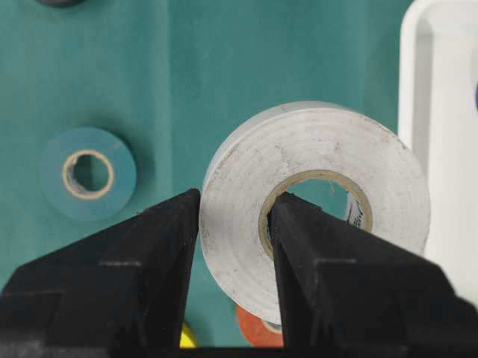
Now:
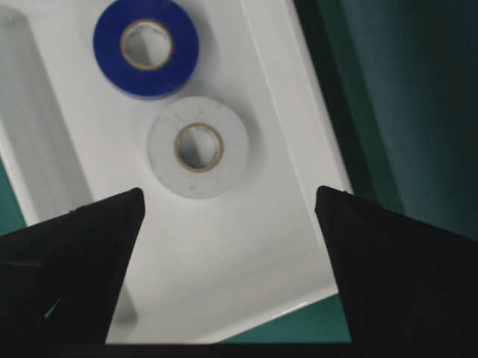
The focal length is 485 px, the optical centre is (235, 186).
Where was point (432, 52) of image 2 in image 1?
out of view
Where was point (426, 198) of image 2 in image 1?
out of view
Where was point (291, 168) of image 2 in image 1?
out of view
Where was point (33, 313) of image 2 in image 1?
on the gripper
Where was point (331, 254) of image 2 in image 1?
on the gripper
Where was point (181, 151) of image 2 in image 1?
out of view
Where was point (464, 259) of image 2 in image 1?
on the gripper
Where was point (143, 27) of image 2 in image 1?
out of view
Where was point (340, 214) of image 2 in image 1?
on the gripper
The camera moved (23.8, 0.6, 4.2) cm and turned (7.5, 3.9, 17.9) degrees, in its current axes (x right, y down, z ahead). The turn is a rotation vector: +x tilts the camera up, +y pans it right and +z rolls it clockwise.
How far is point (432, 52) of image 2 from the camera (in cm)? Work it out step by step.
In image 1: out of view, so can't triangulate
Estimated depth ~ 39.6 cm
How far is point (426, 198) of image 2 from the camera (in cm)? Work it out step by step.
In image 1: out of view, so can't triangulate
Estimated depth ~ 40.7 cm
